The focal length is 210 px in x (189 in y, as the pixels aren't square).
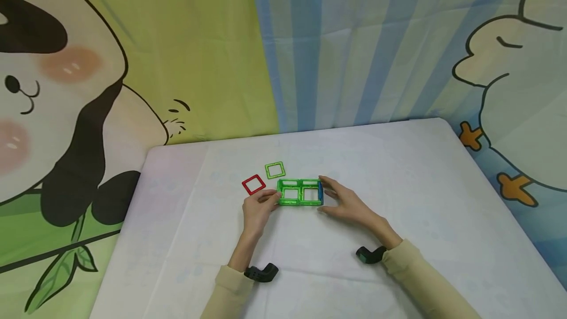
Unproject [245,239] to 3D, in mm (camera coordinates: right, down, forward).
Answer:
(-80, 177, 417)

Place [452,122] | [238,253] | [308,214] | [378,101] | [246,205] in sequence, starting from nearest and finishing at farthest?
1. [238,253]
2. [246,205]
3. [308,214]
4. [378,101]
5. [452,122]

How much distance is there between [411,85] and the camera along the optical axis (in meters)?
0.583

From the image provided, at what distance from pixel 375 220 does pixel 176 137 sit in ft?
2.149

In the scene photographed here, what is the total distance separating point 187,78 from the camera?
49.6 centimetres

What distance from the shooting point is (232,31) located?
1.293ft

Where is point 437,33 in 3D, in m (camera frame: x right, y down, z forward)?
(0.338, -0.315, 0.463)

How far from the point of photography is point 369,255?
0.440m

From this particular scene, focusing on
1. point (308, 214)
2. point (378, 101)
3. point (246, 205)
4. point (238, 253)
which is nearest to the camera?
point (238, 253)

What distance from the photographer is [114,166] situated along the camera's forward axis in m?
0.598

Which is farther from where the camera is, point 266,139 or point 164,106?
point 266,139

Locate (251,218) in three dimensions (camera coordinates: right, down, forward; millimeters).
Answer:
(-73, 139, 441)

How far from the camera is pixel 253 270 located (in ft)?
1.384

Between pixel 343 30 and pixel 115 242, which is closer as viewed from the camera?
pixel 343 30

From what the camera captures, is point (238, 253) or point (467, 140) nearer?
point (238, 253)

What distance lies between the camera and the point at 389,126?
2.284 feet

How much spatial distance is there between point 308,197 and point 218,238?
25.9 centimetres

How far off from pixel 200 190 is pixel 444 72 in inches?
30.17

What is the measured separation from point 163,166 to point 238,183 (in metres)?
0.262

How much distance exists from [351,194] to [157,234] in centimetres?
51.0

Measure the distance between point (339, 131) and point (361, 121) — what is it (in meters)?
0.079

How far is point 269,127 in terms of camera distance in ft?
2.232

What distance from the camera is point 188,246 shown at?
524 mm
